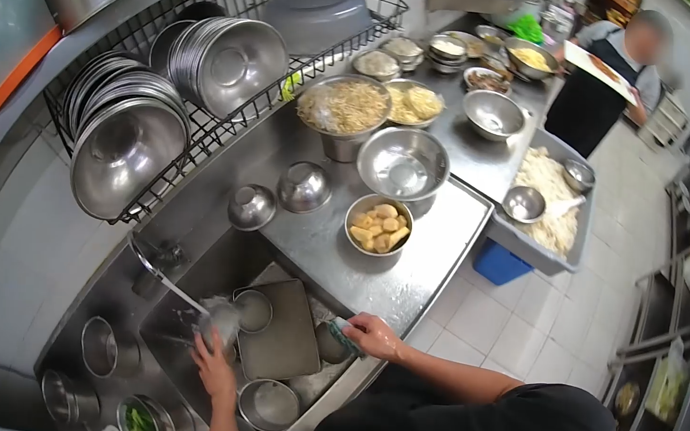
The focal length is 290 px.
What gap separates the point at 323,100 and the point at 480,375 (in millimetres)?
724

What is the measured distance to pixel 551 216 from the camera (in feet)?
3.03

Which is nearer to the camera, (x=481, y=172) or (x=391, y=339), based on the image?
(x=391, y=339)

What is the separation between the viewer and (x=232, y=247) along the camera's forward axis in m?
0.94

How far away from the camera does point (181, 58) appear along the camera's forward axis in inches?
12.90

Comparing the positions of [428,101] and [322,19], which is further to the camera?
[428,101]

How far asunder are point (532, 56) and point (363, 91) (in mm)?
992

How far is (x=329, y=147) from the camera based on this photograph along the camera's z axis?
91.7 centimetres

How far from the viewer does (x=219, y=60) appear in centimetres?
38.3

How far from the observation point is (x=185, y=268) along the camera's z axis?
74.9 cm

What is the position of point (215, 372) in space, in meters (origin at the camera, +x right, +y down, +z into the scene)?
(-0.288, 0.353, 0.535)

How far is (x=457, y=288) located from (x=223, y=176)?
4.422 ft

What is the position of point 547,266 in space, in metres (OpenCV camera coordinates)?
(0.702, 0.190, 0.830)

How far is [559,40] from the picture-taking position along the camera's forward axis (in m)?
1.40

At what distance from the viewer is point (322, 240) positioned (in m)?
0.80

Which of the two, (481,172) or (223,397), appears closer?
(223,397)

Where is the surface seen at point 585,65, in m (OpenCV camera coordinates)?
(1.010, -0.615, 0.781)

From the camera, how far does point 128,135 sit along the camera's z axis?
0.31m

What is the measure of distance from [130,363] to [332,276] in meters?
0.67

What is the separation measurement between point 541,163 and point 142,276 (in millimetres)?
1561

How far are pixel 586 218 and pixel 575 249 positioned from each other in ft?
0.60
